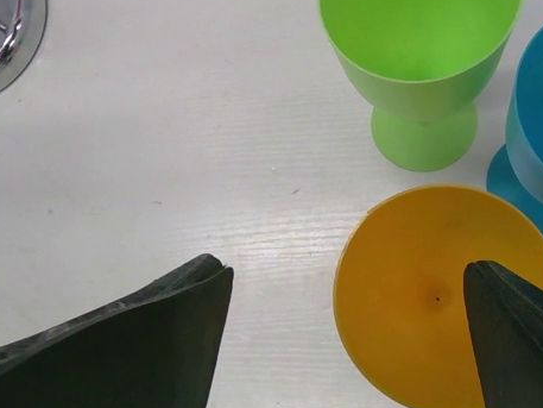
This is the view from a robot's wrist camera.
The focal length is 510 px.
Q1. Let me check the distance from pixel x=414, y=226 to pixel x=302, y=263. (Unit: cm) Leave out the unit.
A1. 15.3

Q2. Say the depth of pixel x=157, y=102. (Unit: cm) Leave out the unit.
A2. 42.2

Q3. Between pixel x=414, y=226 and pixel x=302, y=263, which is nearer the lens?
A3. pixel x=414, y=226

Q4. Which would the camera see as farther away: pixel x=26, y=77 or pixel x=412, y=282?
A4. pixel x=26, y=77

Q5. How far away does pixel x=61, y=164 sit from the point where this was shot in cm? Leave out the unit.
A5. 43.8

